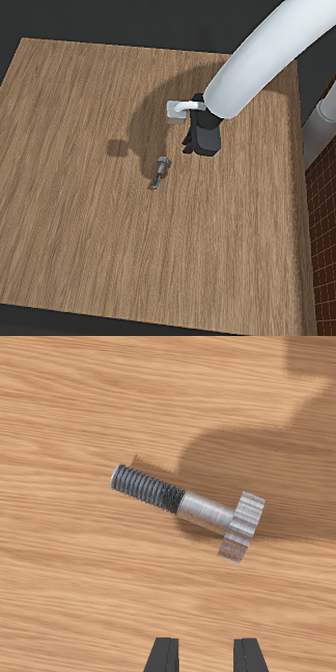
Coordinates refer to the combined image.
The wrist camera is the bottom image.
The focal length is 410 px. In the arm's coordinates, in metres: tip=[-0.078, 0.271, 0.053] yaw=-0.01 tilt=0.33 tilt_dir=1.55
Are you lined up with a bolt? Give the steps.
Bolt: at (196, 509)
Spot straight below the gripper: (205, 617)
Gap right in the image ≈ -0.005 m
Gap up in the image ≈ 0.059 m
Image right, in the arm's axes = (cos(yaw), sin(yaw)) = (cos(-0.01), sin(-0.01)) = (1.000, -0.010)
Image up, in the arm's axes = (-sin(yaw), cos(yaw)) = (0.010, 1.000)
Move = gap right × image right + gap up × image up = -0.005 × (1.000, -0.010) + 0.059 × (0.010, 1.000) = (-0.004, 0.059) m
New position = tip + move = (-0.078, 0.271) + (-0.004, 0.059) = (-0.082, 0.330) m
Distance to move = √((-0.004)² + 0.059²) = 0.059 m
Lined up (within 0.02 m)? 0.059 ≥ 0.02, so no
